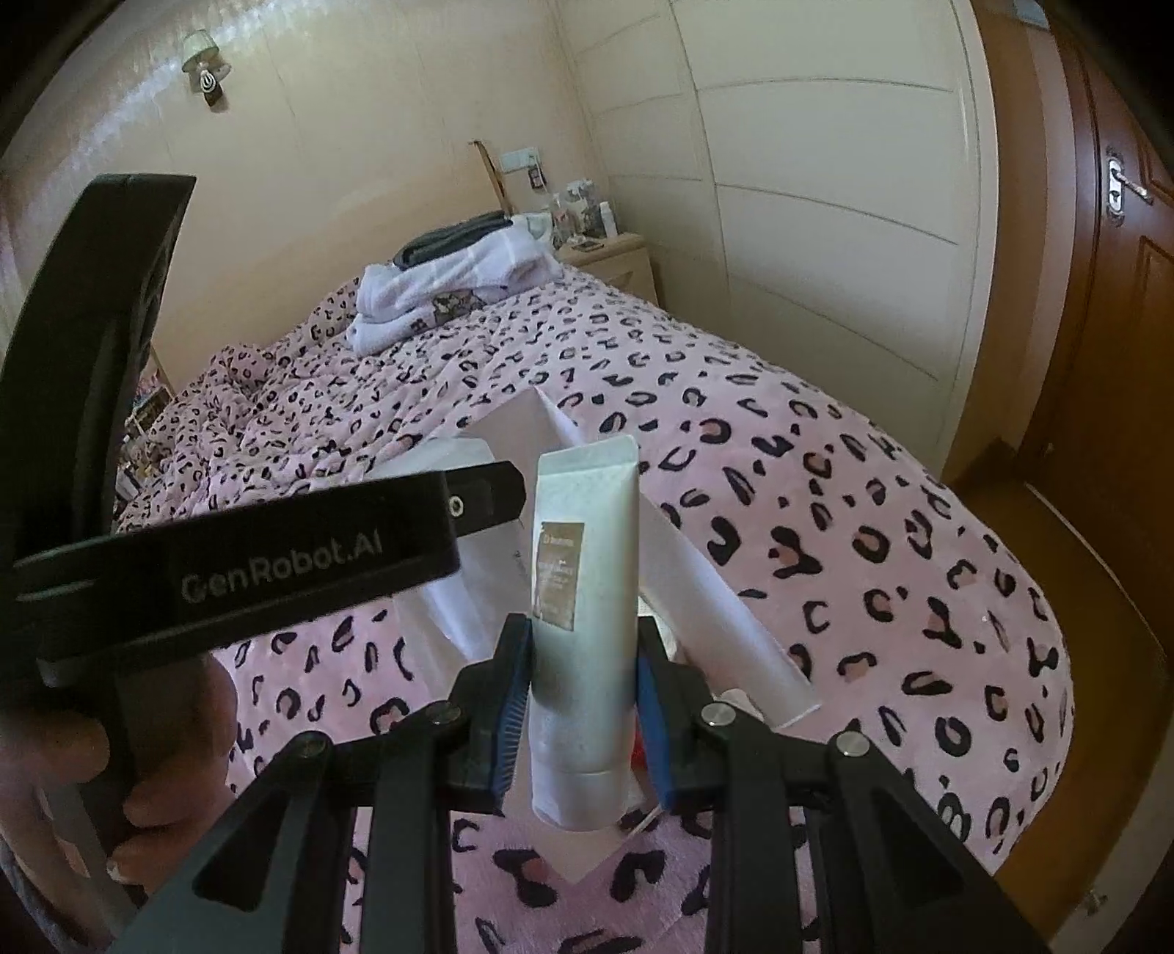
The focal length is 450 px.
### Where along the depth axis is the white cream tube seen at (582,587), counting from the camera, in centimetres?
approx. 10.2 centimetres

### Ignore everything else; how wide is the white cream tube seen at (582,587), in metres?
approx. 0.026 metres

